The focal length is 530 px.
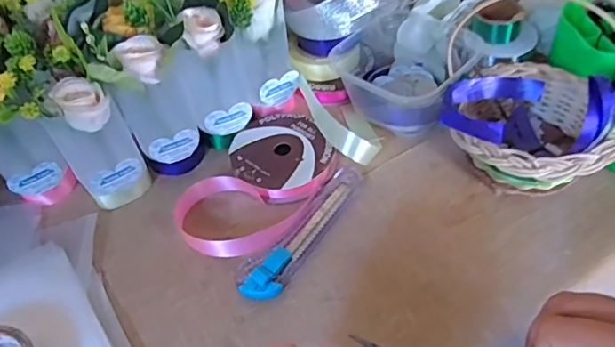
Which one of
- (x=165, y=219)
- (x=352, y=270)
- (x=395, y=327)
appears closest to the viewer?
(x=395, y=327)

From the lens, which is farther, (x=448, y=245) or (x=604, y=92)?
(x=448, y=245)

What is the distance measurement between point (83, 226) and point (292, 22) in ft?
0.891

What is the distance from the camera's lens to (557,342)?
218mm

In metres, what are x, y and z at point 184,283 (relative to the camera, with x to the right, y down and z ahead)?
(-0.097, 0.086, 0.414)

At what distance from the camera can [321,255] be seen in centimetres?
41.8

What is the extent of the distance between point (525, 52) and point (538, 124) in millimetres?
72

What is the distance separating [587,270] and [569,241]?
24 mm

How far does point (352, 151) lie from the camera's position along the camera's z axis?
45.3 centimetres

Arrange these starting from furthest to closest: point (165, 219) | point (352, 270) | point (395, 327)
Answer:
point (165, 219), point (352, 270), point (395, 327)

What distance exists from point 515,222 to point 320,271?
0.158 meters

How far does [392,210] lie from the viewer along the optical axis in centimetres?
43.9

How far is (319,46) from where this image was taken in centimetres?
52.9

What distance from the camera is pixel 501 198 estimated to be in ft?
1.413

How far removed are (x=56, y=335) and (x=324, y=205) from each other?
0.228m

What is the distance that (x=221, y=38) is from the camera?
42.5 cm

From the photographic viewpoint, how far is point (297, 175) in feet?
1.485

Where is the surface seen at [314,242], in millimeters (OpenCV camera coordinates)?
(5, 56, 425)

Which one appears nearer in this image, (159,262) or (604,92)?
(604,92)

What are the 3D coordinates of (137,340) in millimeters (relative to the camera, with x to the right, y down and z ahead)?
(-125, 122, 386)

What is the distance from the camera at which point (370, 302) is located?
0.384 m

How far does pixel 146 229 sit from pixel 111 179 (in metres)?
0.052

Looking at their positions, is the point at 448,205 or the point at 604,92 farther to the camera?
the point at 448,205
